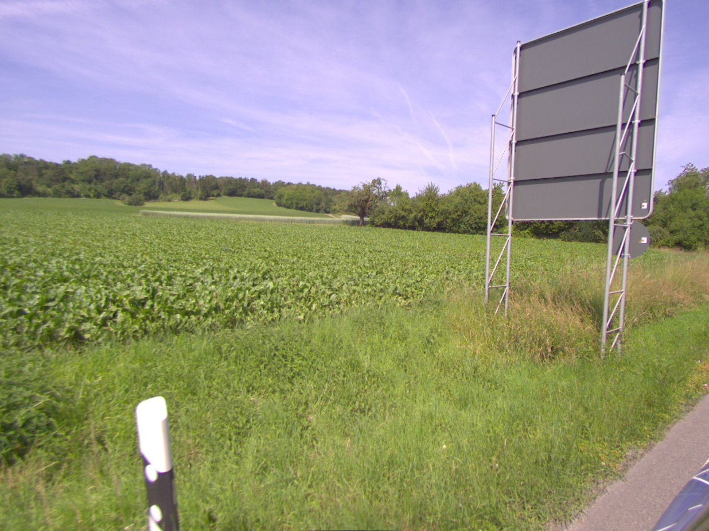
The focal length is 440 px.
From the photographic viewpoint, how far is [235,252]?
19.7 meters

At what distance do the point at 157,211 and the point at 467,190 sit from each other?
5164 centimetres

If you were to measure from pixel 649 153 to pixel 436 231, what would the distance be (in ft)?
170

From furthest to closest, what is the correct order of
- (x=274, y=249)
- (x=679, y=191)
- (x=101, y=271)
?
1. (x=679, y=191)
2. (x=274, y=249)
3. (x=101, y=271)

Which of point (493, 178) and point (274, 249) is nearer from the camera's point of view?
point (493, 178)

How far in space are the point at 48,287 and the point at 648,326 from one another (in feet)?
38.8

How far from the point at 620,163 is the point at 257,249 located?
18.3 meters

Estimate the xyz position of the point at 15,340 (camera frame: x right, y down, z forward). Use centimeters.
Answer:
(-366, 78, 474)

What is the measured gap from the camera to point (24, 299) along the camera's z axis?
6.15 meters

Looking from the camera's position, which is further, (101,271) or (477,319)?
(101,271)

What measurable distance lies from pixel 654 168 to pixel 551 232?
5203 cm

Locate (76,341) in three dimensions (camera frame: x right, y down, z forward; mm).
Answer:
(-3268, 859, 5180)

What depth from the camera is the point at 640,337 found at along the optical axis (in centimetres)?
800

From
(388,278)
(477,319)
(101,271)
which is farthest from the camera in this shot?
(388,278)

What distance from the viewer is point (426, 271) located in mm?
16175

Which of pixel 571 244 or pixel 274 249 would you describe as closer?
pixel 274 249

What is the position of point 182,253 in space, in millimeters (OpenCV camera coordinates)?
(-6882, -451, 17571)

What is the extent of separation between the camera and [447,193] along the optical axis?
63.1 meters

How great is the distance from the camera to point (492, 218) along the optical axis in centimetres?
816

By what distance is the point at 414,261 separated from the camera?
19767mm

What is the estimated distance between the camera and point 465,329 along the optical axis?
295 inches

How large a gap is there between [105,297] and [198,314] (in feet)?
4.44

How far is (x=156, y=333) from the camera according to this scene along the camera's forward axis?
5721 millimetres
